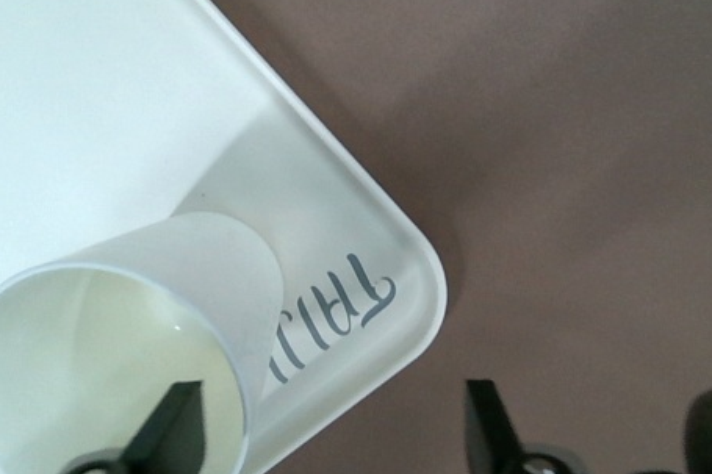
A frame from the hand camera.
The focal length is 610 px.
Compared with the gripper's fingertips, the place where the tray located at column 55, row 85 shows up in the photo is higher.
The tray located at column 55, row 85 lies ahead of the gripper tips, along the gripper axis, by 2.5 inches.
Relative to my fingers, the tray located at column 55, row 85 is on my left.
